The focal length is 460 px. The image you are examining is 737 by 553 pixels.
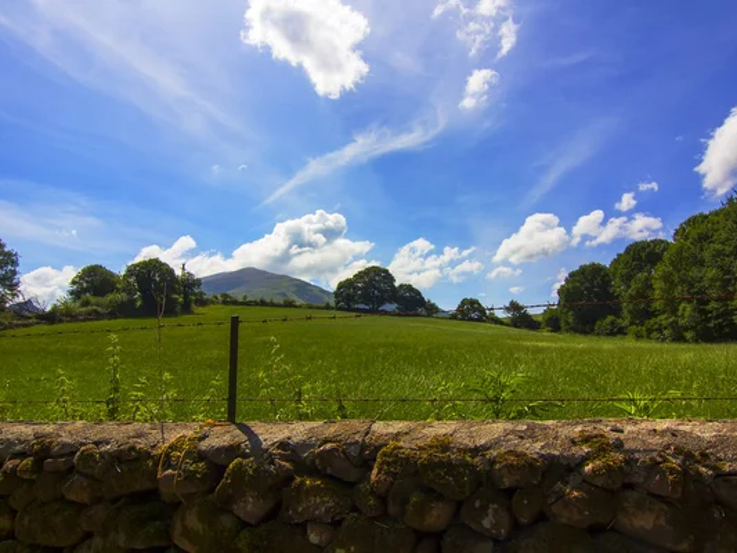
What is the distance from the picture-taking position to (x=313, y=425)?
308 centimetres

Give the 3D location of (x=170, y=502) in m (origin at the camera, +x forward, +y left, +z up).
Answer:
(3.08, 1.32, -1.51)

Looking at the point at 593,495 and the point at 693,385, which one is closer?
the point at 593,495

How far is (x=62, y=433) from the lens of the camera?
3450mm

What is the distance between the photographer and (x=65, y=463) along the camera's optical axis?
328cm

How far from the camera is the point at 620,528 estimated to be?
91.6 inches

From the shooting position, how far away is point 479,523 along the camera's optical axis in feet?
7.94

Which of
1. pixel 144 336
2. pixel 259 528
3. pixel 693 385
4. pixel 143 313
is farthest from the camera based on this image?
pixel 143 313

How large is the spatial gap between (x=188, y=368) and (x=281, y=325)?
2438 cm

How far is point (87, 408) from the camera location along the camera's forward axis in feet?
20.4

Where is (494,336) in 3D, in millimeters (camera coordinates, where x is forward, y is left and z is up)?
(29535, -8236, -3953)

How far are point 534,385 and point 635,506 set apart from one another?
20.2ft

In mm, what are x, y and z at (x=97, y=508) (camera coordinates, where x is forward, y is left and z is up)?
(3124, 1826, -1564)

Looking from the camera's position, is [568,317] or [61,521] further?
[568,317]

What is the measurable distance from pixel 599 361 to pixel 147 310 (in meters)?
55.5

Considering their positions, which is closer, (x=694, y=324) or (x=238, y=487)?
(x=238, y=487)

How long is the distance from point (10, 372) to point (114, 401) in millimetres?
15828

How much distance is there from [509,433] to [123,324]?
47174mm

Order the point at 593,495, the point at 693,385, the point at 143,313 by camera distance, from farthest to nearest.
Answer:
1. the point at 143,313
2. the point at 693,385
3. the point at 593,495

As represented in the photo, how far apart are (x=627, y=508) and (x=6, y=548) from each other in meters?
4.06

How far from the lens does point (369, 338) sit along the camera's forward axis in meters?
28.1

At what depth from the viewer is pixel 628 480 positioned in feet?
7.64

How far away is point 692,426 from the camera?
256cm
